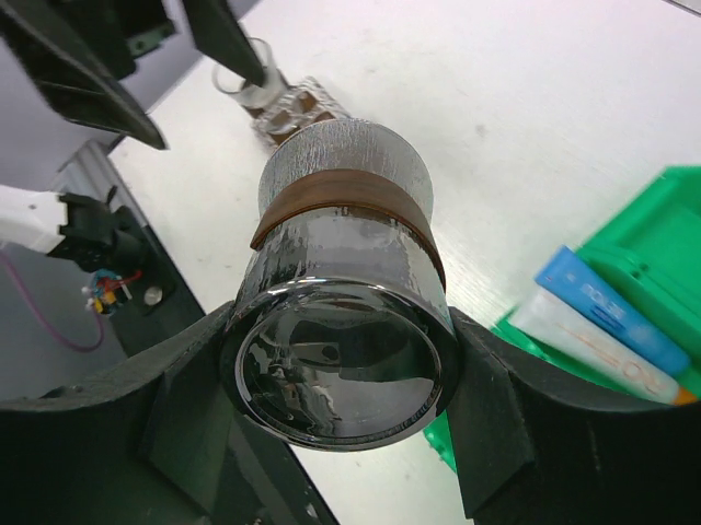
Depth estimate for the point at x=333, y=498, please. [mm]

It's roughly 484 mm from the lens.

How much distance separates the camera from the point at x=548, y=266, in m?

It's about 0.423 m away.

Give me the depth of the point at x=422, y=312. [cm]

Looks like 10.3 cm.

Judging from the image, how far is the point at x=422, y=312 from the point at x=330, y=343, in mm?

Close to 25 mm.

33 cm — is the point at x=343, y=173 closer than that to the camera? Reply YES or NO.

YES

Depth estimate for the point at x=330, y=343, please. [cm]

Estimated at 11.1 cm.

